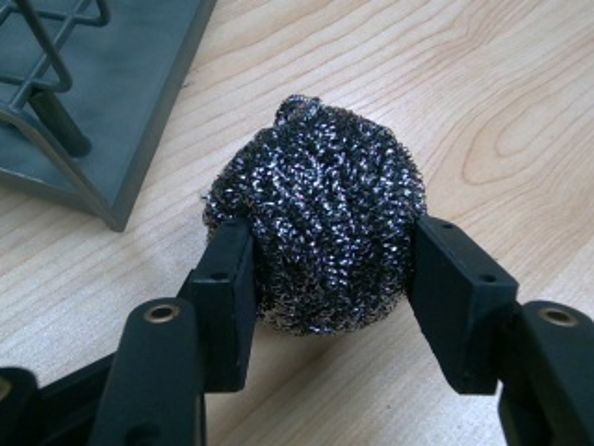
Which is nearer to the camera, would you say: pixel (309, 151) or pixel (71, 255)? Pixel (309, 151), by the look of it.
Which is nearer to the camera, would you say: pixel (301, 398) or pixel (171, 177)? Pixel (301, 398), by the look of it.
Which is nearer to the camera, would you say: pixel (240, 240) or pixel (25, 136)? Pixel (240, 240), by the look of it.
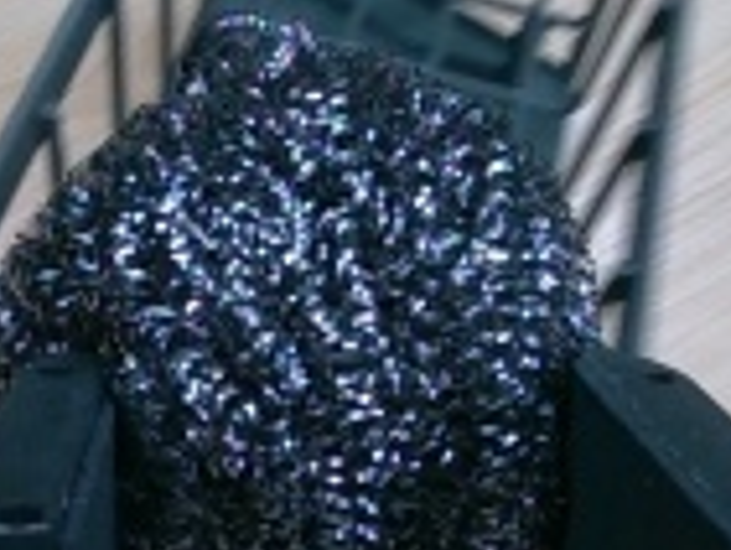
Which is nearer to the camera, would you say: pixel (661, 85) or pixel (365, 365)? Pixel (365, 365), by the look of it.
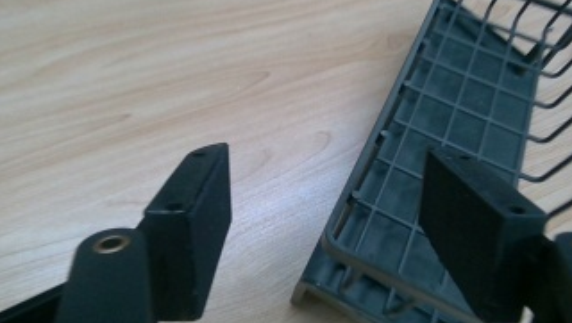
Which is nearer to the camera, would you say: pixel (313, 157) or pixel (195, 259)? Pixel (195, 259), by the look of it.
